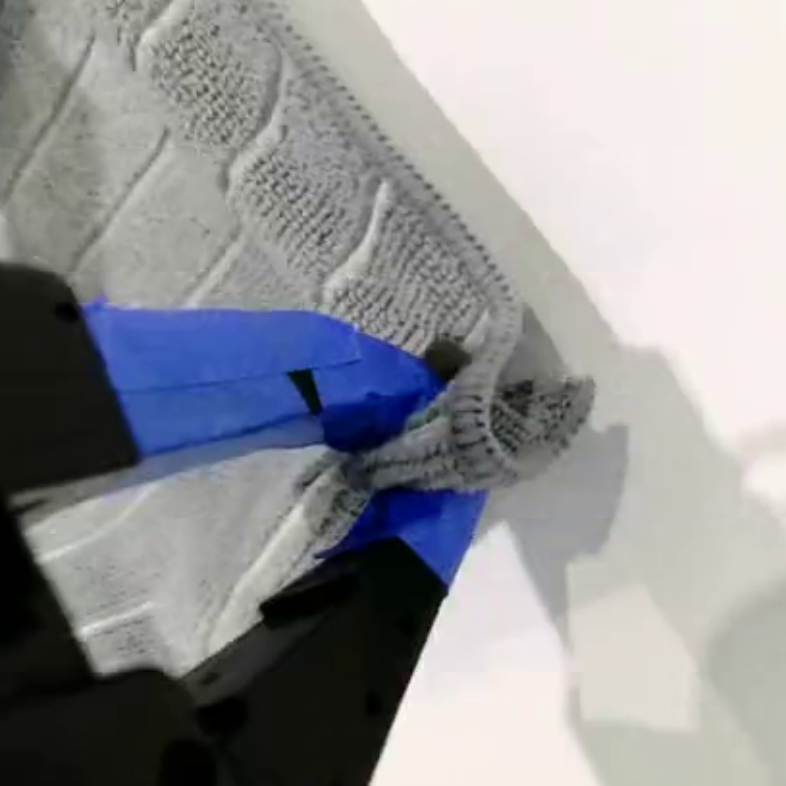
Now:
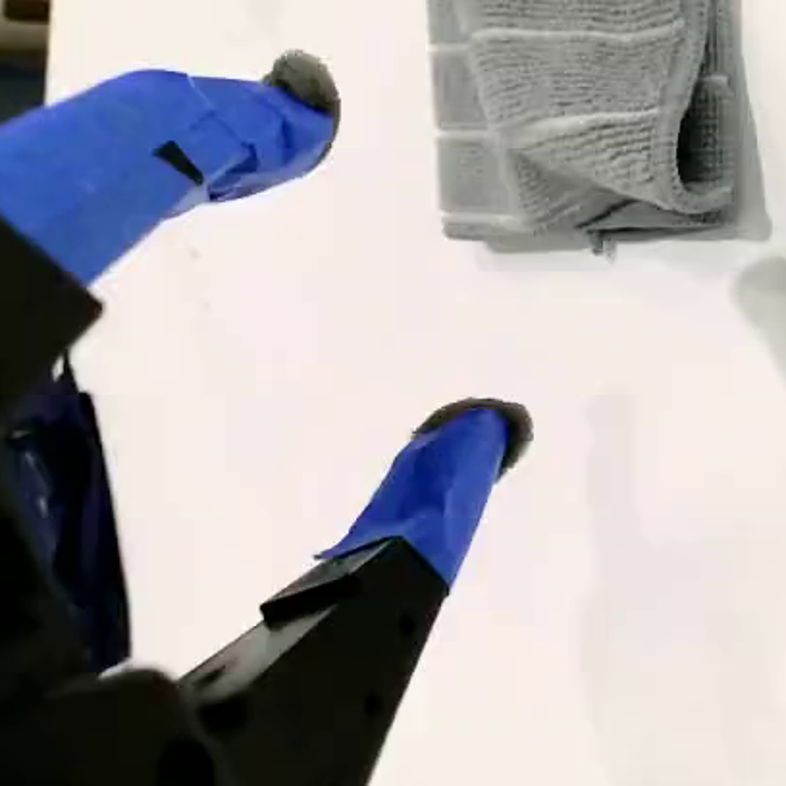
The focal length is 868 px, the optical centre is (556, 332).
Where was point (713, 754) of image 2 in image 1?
out of view
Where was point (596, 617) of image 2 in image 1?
out of view
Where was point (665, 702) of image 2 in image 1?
out of view
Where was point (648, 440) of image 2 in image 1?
out of view
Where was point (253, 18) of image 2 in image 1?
out of view
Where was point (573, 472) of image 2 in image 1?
out of view
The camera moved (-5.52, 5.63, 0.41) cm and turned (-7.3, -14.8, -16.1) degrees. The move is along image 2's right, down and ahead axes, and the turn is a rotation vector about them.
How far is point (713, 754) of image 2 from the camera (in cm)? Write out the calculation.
In image 1: out of view, so can't triangulate
Depth ~ 24.8 cm
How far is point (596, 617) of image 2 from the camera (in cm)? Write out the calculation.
In image 1: out of view, so can't triangulate
Depth ~ 27.5 cm
